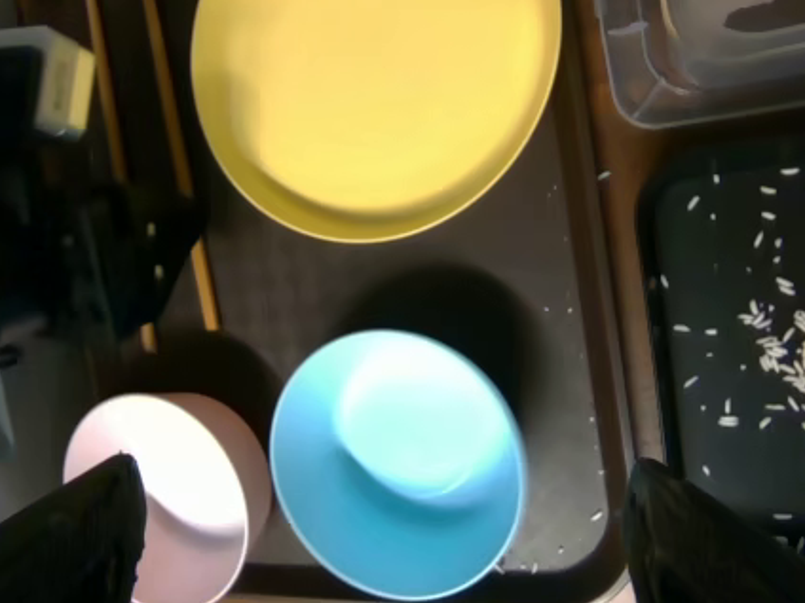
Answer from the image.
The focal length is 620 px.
The straight-line distance between the gripper tips and the light blue bowl at [395, 437] is 229 mm.
The black tray at [767, 480] sits 246 mm from the gripper's fingertips.
The remaining forward travel before the fingers are even with the small white bowl at [185, 488] is 211 mm.
Centering the tool tip on the small white bowl at [185, 488] calls for a sideways translation of 116 mm to the left.
